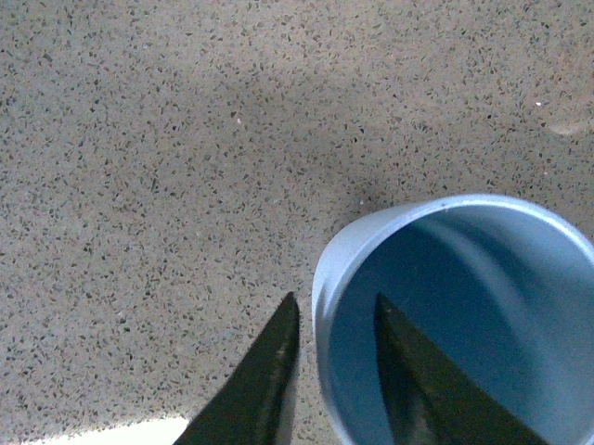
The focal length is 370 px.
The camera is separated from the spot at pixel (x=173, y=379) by 0.191 metres.
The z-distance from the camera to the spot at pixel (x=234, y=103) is 0.195 metres.
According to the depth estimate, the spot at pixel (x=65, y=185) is 0.189 metres from the camera.
